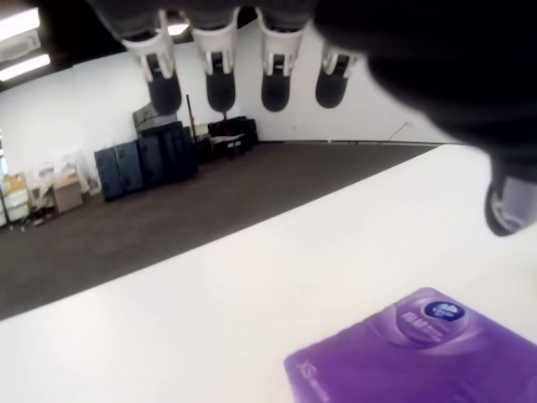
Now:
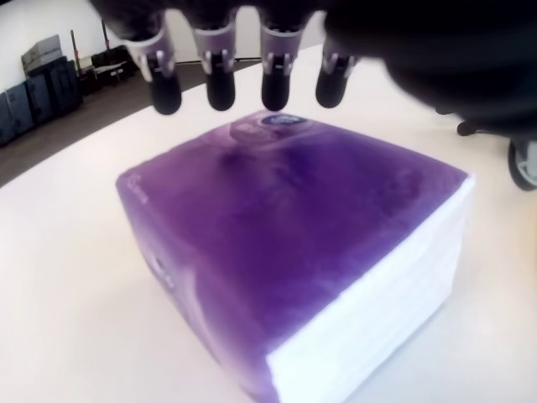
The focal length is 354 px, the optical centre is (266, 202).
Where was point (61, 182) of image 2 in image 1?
[191, 290]
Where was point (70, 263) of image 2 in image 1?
[205, 387]
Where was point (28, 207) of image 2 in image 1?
[153, 310]
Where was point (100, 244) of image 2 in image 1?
[239, 374]
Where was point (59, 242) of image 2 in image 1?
[192, 361]
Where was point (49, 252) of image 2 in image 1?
[182, 370]
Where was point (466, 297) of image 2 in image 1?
out of view
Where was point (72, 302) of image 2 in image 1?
out of view
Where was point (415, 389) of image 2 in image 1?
out of view
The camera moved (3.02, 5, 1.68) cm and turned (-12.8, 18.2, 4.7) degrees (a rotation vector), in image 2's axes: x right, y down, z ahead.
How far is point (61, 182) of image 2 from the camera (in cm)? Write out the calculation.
In image 1: (191, 290)
Lens distortion: too large to triangulate
Estimated depth ≈ 34.0 cm
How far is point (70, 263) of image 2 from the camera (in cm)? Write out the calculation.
In image 1: (205, 387)
Lens distortion: too large to triangulate
Estimated depth ≈ 21.9 cm
